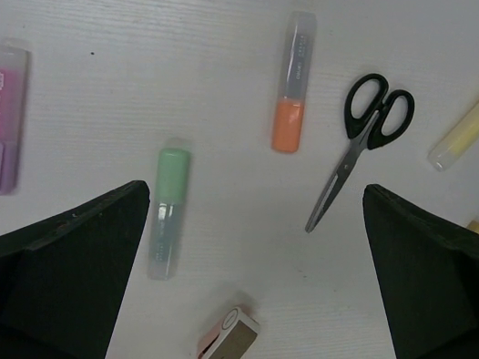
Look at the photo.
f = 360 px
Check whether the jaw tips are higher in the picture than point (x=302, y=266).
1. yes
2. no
1
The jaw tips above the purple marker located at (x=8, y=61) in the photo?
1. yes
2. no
2
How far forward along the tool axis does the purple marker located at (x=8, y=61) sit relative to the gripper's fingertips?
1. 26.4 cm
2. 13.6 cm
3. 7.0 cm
2
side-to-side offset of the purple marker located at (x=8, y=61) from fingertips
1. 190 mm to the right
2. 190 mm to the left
2
